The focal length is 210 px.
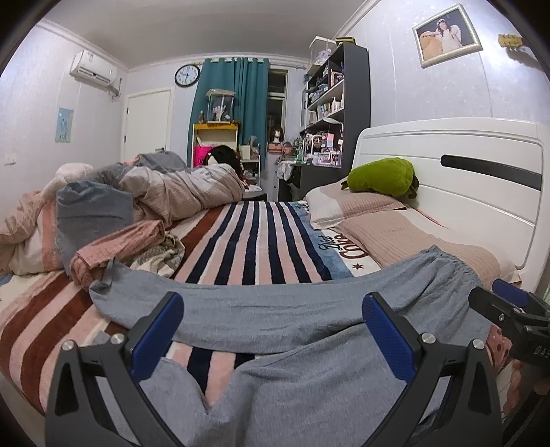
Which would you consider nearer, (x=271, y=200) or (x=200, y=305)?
(x=200, y=305)

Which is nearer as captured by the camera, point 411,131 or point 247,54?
point 411,131

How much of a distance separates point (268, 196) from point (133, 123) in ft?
8.37

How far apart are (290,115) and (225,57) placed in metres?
1.39

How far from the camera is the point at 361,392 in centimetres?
20.2

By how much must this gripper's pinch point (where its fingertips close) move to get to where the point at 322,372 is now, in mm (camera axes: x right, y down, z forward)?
(68, 159, 108)

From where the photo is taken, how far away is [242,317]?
355 mm

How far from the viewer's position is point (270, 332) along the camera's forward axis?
1.018ft

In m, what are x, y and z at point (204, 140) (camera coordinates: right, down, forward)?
(-0.969, -1.271, 2.650)

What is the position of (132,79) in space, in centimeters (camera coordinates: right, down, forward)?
(-232.5, -251.7, 220.5)

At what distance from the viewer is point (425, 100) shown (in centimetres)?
82.4

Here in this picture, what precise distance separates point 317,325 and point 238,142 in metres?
2.83

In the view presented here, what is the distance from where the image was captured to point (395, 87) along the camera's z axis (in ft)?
3.49

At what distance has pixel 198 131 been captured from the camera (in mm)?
2578

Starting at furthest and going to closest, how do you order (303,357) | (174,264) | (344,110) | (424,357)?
1. (344,110)
2. (174,264)
3. (303,357)
4. (424,357)

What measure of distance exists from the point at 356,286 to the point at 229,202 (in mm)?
958

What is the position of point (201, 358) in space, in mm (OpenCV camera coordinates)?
(-106, 189, 260)

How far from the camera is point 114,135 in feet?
7.76

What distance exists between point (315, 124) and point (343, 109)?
79.6cm

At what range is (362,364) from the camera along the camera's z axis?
246 millimetres

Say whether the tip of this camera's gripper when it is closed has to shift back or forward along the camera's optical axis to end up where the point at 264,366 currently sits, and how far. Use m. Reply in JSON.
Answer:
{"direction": "forward", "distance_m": 0.116}

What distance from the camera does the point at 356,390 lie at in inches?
8.09

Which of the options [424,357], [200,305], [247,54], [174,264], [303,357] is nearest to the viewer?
[424,357]

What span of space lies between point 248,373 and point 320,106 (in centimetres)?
257.5

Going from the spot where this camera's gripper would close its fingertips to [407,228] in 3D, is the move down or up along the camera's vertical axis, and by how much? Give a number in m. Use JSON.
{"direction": "up", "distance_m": 0.048}

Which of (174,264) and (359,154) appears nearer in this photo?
(174,264)

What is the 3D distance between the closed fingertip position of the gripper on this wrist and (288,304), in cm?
30.3
